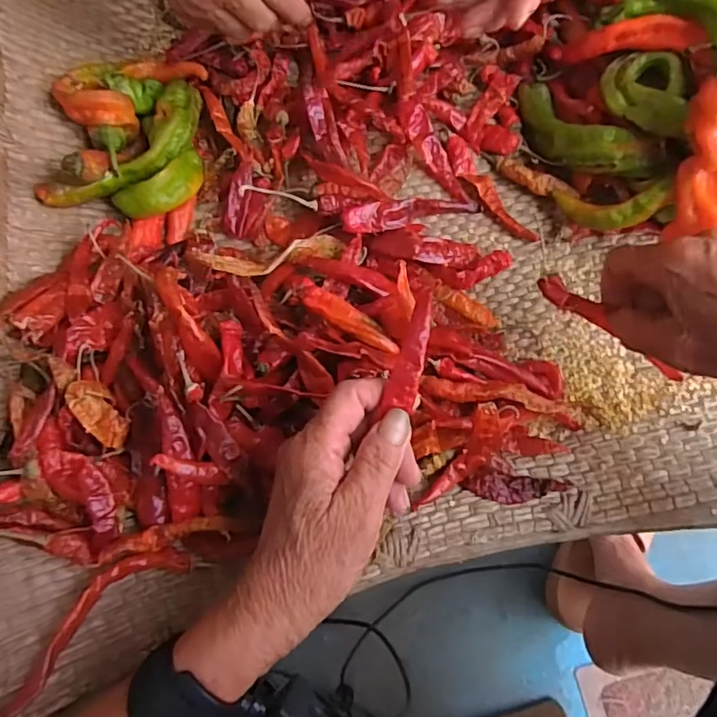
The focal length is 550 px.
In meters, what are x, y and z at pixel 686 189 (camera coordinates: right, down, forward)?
(0.218, -0.113, 0.361)

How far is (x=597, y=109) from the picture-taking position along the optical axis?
401 millimetres

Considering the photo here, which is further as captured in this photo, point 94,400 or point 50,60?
point 50,60

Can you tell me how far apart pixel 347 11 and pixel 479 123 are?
14.6cm

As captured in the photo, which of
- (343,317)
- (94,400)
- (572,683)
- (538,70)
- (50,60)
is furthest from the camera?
(572,683)

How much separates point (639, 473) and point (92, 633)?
34.6 cm

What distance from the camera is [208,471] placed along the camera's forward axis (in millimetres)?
326

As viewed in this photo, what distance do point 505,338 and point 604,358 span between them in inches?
2.86

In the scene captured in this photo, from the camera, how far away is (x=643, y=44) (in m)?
0.378

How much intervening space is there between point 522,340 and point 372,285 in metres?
0.121

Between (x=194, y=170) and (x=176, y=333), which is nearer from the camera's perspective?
(x=176, y=333)

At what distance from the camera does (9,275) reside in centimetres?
33.7

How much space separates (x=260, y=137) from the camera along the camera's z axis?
1.401ft

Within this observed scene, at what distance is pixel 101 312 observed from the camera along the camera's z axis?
33.8cm

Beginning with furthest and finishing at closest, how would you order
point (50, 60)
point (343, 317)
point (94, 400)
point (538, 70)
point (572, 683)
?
point (572, 683) > point (538, 70) > point (50, 60) > point (343, 317) > point (94, 400)

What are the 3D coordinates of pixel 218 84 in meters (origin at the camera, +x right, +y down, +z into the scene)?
(-0.115, -0.224, 0.431)

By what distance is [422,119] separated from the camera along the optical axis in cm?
41.2

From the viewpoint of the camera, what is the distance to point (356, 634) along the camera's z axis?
0.711 meters

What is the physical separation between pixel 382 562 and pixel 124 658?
0.149 metres

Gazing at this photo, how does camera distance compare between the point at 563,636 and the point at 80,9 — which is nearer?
the point at 80,9

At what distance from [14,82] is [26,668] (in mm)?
364

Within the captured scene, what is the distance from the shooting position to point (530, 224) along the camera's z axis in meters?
0.428

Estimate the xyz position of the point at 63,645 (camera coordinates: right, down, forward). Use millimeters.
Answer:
(-154, 148, 303)
